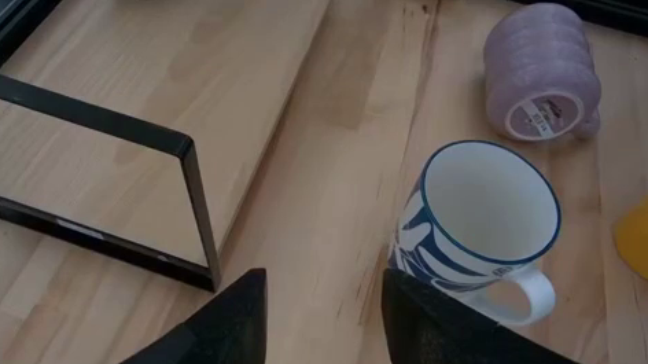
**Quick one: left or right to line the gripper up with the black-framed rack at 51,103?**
left

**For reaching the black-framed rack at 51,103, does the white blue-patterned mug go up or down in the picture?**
up

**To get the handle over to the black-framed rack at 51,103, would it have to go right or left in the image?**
left

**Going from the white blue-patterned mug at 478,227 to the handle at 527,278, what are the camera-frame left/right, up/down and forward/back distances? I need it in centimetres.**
right 2.6 centimeters, down 2.9 centimeters, back 0.5 centimeters

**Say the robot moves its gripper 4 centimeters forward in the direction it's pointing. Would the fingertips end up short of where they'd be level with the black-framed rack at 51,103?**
yes

